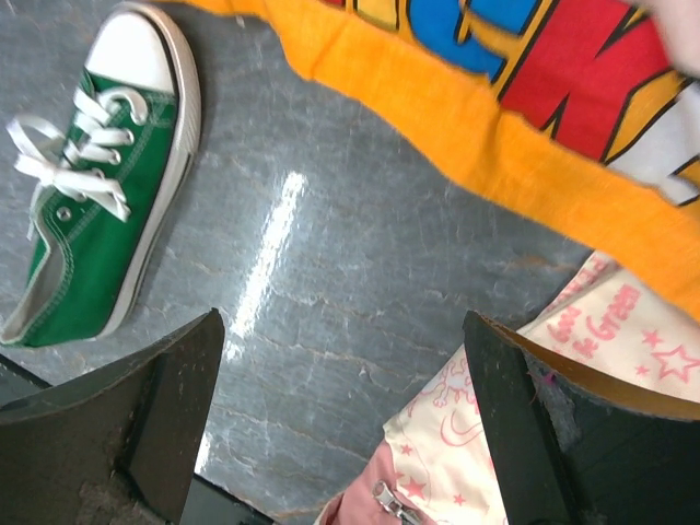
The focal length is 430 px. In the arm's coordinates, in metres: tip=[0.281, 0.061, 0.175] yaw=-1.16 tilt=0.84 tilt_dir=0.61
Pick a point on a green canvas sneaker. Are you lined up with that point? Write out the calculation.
Green canvas sneaker: at (111, 177)
Where the gripper would land if it went straight down: (393, 281)
Gap right in the image ≈ -0.199 m
Gap up in the image ≈ 0.077 m
Image right, in the arm's axes = (cos(yaw), sin(yaw)) = (cos(-1.16), sin(-1.16)) = (0.399, -0.917)
Image up, in the arm's axes = (-sin(yaw), cos(yaw)) = (0.917, 0.399)
Move = gap right × image right + gap up × image up = -0.199 × (0.399, -0.917) + 0.077 × (0.917, 0.399) = (-0.009, 0.213) m
New position = tip + move = (0.281, 0.061) + (-0.009, 0.213) = (0.272, 0.274) m
Length of the move = √((-0.009)² + 0.213²) = 0.213 m
Lined up (within 0.02 m)? 0.213 ≥ 0.02, so no
